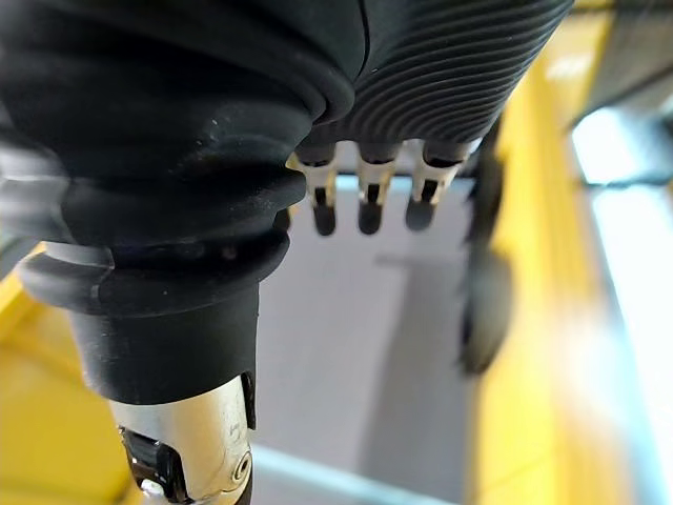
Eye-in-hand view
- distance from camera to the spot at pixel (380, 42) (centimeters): 6.4
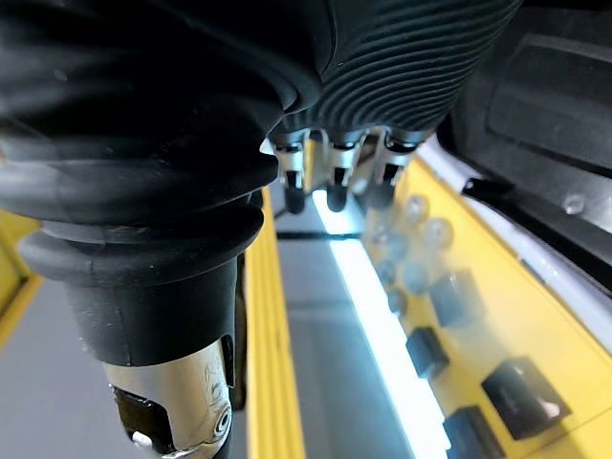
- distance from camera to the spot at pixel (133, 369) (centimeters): 7.0
